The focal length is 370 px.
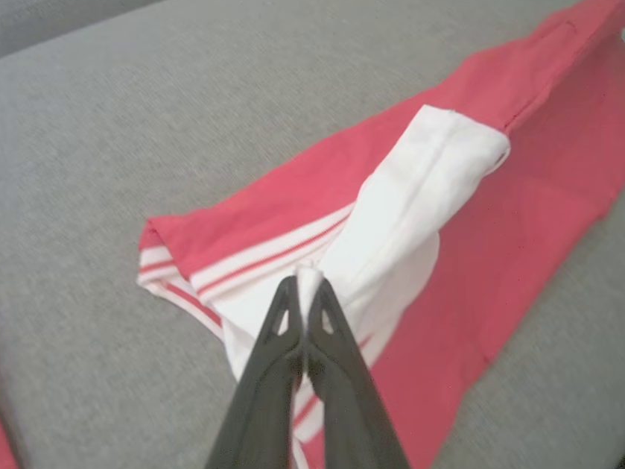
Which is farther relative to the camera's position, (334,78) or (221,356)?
(334,78)

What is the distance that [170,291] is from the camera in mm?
179

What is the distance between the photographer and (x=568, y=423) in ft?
0.608

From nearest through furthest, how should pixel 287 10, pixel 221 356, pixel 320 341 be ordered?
pixel 320 341 → pixel 221 356 → pixel 287 10

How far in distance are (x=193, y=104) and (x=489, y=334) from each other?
0.748ft

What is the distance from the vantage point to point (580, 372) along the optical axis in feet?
0.646

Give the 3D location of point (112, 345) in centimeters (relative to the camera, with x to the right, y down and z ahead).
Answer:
(-9.4, 5.2, 16.5)

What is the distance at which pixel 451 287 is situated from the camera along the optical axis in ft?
0.635

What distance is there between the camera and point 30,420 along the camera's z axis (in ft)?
0.481

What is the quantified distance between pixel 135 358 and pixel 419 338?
0.137 m

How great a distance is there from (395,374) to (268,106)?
0.185 metres

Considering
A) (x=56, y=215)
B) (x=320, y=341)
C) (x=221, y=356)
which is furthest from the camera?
(x=56, y=215)

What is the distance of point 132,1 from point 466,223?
1.530ft

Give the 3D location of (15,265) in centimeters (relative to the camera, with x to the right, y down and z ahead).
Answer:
(-15.4, 1.6, 18.0)

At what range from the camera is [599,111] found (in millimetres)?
278

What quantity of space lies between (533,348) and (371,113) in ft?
0.571

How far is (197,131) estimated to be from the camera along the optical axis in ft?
0.765

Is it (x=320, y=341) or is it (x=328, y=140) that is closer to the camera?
(x=320, y=341)

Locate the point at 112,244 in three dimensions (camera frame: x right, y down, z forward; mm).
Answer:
(-106, 6, 190)

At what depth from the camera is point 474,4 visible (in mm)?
340

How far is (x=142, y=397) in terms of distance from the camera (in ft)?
0.514

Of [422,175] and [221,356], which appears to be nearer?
[422,175]

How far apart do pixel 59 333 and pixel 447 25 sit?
0.357m
